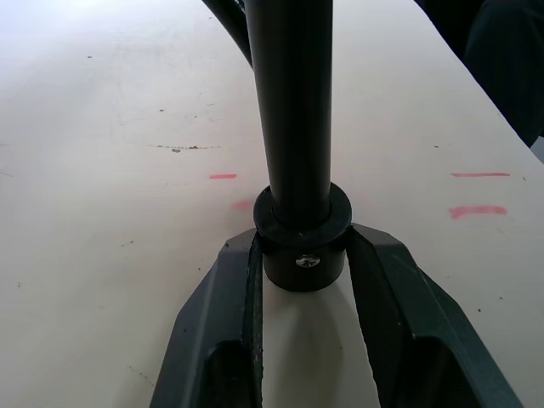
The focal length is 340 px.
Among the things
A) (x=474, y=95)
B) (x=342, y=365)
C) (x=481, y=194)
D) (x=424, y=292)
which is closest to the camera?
(x=424, y=292)

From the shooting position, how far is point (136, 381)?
0.088 meters

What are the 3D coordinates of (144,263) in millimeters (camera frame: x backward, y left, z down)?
(-110, 42, 20)

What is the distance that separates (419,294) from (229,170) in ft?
0.309

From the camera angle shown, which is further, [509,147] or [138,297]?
[509,147]

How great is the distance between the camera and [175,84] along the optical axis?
18.8 cm

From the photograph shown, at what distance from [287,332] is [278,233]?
0.031 meters

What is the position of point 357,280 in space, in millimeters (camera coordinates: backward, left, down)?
(-88, -23, 20)

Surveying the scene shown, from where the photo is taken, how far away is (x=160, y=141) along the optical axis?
0.509 feet

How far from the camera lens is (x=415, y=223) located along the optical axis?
12.1cm

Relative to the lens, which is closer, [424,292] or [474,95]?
[424,292]

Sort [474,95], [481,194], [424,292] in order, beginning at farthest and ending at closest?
[474,95] > [481,194] > [424,292]

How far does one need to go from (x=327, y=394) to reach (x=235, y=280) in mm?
42

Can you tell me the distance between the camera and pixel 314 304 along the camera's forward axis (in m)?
0.102

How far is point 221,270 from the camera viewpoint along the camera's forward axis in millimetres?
72

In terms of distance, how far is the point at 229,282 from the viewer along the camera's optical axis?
0.068 meters

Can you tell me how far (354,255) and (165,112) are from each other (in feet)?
0.415

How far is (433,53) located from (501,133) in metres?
0.083

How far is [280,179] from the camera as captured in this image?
3.21 inches

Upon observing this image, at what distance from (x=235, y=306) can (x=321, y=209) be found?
0.118 feet

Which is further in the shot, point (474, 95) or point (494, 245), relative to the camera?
point (474, 95)

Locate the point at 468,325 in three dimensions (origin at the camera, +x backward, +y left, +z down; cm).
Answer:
(-6.1, -3.6, 2.2)

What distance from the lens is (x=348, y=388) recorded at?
0.281ft
